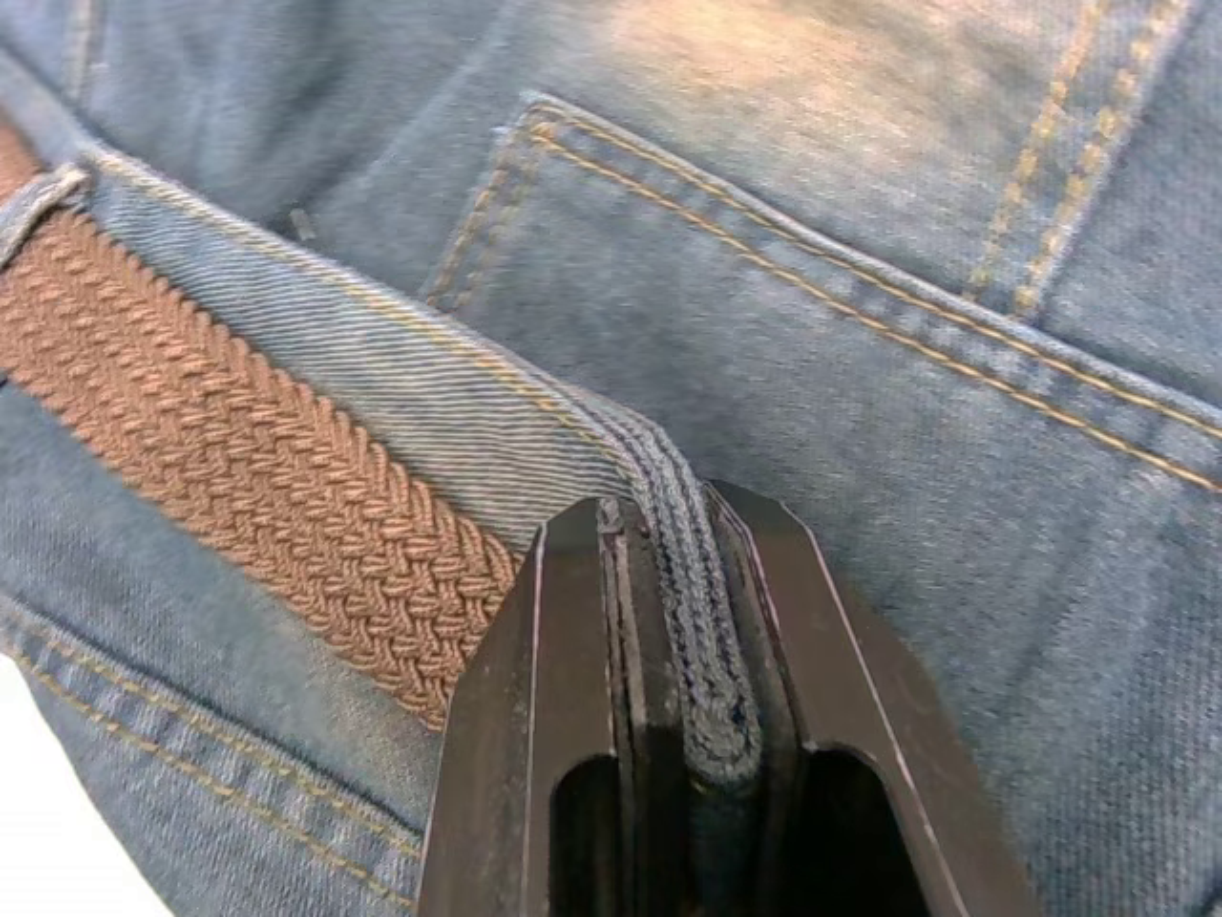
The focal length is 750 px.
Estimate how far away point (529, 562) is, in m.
0.074
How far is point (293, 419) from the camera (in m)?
0.110
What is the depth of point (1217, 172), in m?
0.103
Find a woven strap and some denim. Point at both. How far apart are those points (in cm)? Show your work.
Woven strap: pixel (243, 457), depth ≈ 11.1 cm
Denim: pixel (884, 249), depth ≈ 10.9 cm
Difference across the image ≈ 9.9 cm
Depth difference = 11.1 − 10.9 = 0.2 cm
Distance = √(difference across the image² + depth difference²) = √(9.9² + 0.2²) = 9.9 cm
